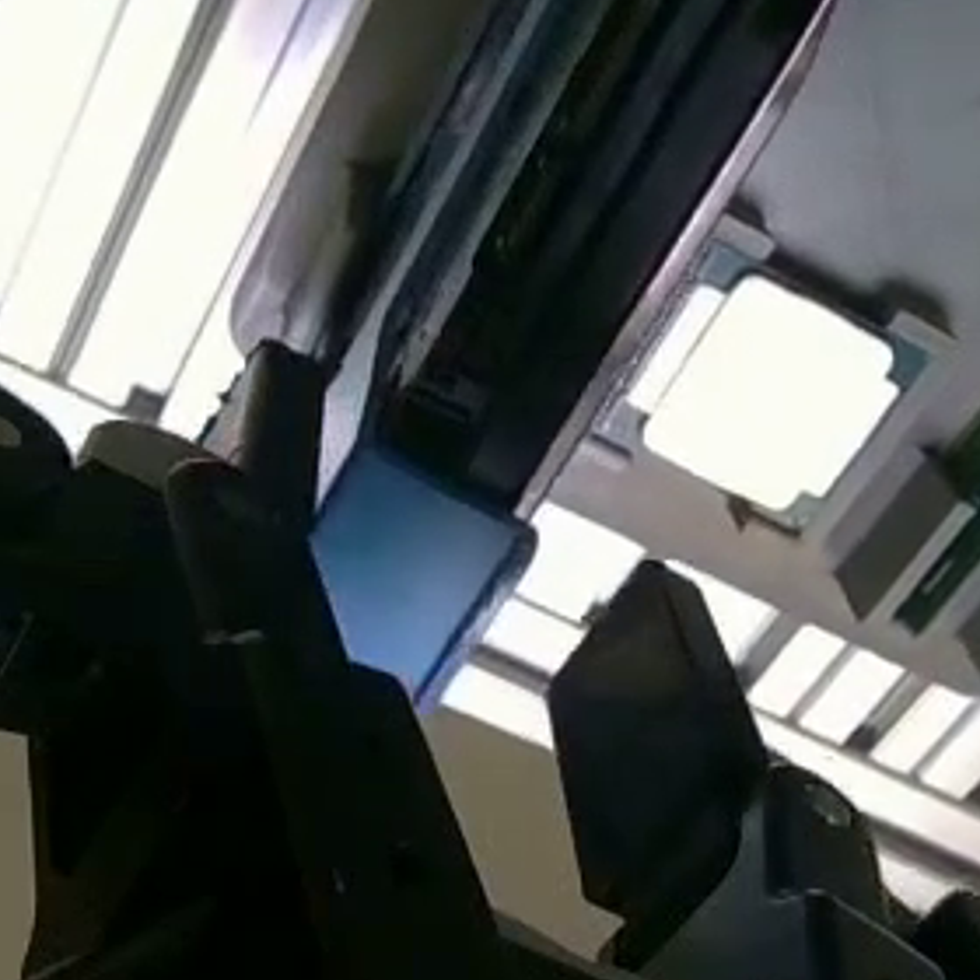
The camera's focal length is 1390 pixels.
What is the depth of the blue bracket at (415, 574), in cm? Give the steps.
True span ≈ 2.0 cm
Edge pixels: (323, 510), (481, 620)
Span in pixels = sqrt((481 - 323)^2 + (620 - 510)^2) = 193 px
Depth = focal length * true span / span in pixels = 1390 * 2.0 / 193 = 14.4 cm
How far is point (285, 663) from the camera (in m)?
0.098
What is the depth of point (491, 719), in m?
0.350
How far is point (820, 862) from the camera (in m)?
0.114
